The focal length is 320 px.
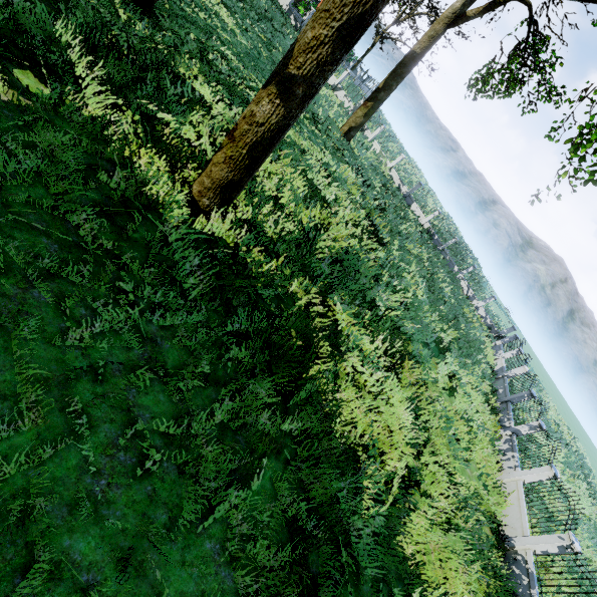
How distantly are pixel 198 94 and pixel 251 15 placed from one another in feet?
55.8

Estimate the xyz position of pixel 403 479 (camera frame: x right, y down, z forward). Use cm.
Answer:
(283, 482, 862)

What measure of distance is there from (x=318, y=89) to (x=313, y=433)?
6916 mm

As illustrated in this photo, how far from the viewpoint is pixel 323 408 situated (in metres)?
7.27

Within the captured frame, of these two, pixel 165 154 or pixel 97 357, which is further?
pixel 165 154

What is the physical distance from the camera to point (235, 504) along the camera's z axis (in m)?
5.18

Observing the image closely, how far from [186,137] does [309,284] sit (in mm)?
5325

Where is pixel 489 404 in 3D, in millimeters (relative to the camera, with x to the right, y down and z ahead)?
(10795, 5978, 17959)

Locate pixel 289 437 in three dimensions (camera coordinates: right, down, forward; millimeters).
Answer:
(-170, 2828, 6606)

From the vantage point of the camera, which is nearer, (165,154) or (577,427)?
(165,154)

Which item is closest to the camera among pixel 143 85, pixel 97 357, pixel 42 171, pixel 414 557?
pixel 97 357

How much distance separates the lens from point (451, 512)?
8889 mm

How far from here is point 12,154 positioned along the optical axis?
207 inches

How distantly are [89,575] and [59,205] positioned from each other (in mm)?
5201

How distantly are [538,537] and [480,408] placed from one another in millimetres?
5951

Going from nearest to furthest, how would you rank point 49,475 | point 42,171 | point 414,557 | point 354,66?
1. point 49,475
2. point 42,171
3. point 414,557
4. point 354,66

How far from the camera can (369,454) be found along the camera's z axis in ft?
26.4

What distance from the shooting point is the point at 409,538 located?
7828 mm

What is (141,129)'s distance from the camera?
7.33m

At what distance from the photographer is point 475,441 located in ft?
43.0

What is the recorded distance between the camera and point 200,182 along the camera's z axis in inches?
292

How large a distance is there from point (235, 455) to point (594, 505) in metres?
32.7
